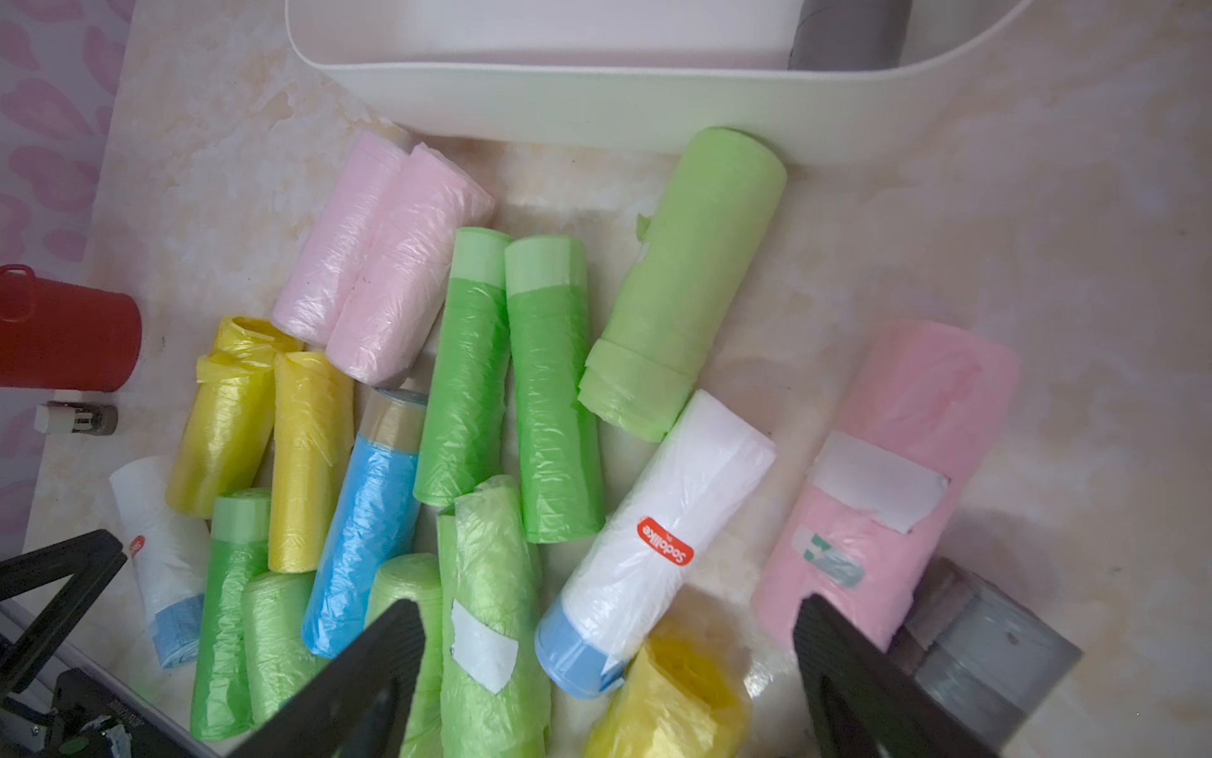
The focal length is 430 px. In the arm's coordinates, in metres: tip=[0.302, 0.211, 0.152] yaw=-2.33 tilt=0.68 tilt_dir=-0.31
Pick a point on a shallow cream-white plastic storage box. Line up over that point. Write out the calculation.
Shallow cream-white plastic storage box: at (616, 74)
Spot straight below the gripper: (677, 536)
Gap right in the picture ≈ -0.014 m
Gap up in the picture ≈ 0.181 m
Picture right, in the arm's axes = (cos(yaw), sin(yaw)) = (cos(-2.33), sin(-2.33)) = (-0.688, -0.725)
Picture up, in the arm's axes = (-sin(yaw), cos(yaw)) = (0.725, -0.688)
Move = gap right × picture right + gap up × picture up = -0.014 × (-0.688, -0.725) + 0.181 × (0.725, -0.688) = (0.141, -0.114) m
New position = tip + move = (0.302, 0.211) + (0.141, -0.114) = (0.443, 0.097) m
Length of the move = √(0.141² + (-0.114)²) = 0.181 m
Lined up before moving (within 0.02 m)? 0.181 ≥ 0.02, so no
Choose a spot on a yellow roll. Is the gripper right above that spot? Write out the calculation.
Yellow roll: at (313, 433)
Spot straight below the gripper: (677, 536)
Gap right in the picture ≈ -0.223 m
Gap up in the picture ≈ 0.043 m
Picture right, in the arm's axes = (cos(yaw), sin(yaw)) = (cos(-2.33), sin(-2.33)) = (-0.688, -0.725)
Picture up, in the arm's axes = (-sin(yaw), cos(yaw)) = (0.725, -0.688)
Move = gap right × picture right + gap up × picture up = -0.223 × (-0.688, -0.725) + 0.043 × (0.725, -0.688) = (0.185, 0.132) m
New position = tip + move = (0.302, 0.211) + (0.185, 0.132) = (0.487, 0.343) m
Length of the move = √(0.185² + 0.132²) = 0.227 m
Lined up (within 0.02 m)? 0.227 ≥ 0.02, so no
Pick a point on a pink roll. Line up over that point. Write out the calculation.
Pink roll: at (923, 412)
Spot straight below the gripper: (677, 536)
Gap right in the picture ≈ 0.093 m
Gap up in the picture ≈ 0.049 m
Picture right, in the arm's axes = (cos(yaw), sin(yaw)) = (cos(-2.33), sin(-2.33)) = (-0.688, -0.725)
Picture up, in the arm's axes = (-sin(yaw), cos(yaw)) = (0.725, -0.688)
Move = gap right × picture right + gap up × picture up = 0.093 × (-0.688, -0.725) + 0.049 × (0.725, -0.688) = (-0.028, -0.101) m
New position = tip + move = (0.302, 0.211) + (-0.028, -0.101) = (0.274, 0.110) m
Length of the move = √((-0.028)² + (-0.101)²) = 0.105 m
Lined up before moving (within 0.02 m)? 0.105 ≥ 0.02, so no
